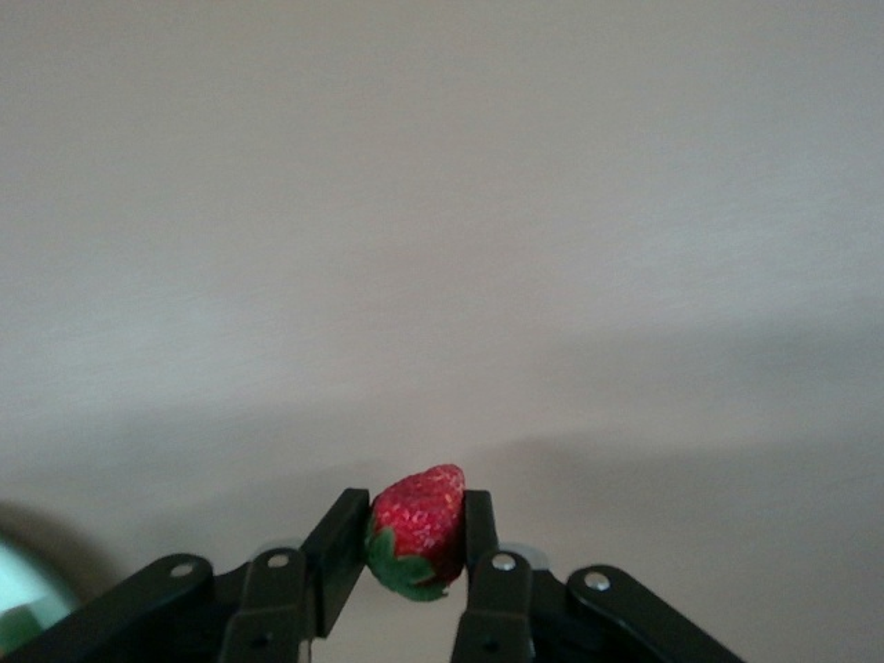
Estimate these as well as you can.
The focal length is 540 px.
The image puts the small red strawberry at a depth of 5.3 inches.
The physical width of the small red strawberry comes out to 1.0 inches.
